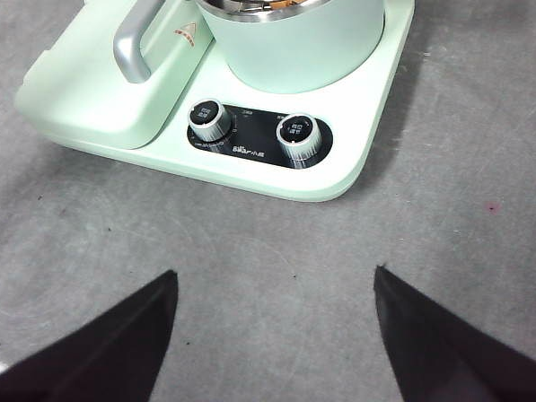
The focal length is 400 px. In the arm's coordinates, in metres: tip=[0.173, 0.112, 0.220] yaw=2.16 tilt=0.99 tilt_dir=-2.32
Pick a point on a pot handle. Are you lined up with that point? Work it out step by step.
Pot handle: at (134, 67)
Going straight down, the gripper lands at: (366, 379)
Error right in the picture ≈ -0.157 m
Error up in the picture ≈ 0.237 m
Picture right, in the arm's axes = (cos(yaw), sin(yaw)) = (cos(2.16), sin(2.16)) = (-0.556, 0.831)
Picture up, in the arm's axes = (-sin(yaw), cos(yaw)) = (-0.831, -0.556)
Move = error right × picture right + error up × picture up = -0.157 × (-0.556, 0.831) + 0.237 × (-0.831, -0.556) = (-0.110, -0.262) m
Target = tip + move = (0.173, 0.112) + (-0.110, -0.262) = (0.063, -0.150) m
Length of the move = √((-0.110)² + (-0.262)²) = 0.284 m
Lined up (within 0.02 m)? 0.284 ≥ 0.02, so no
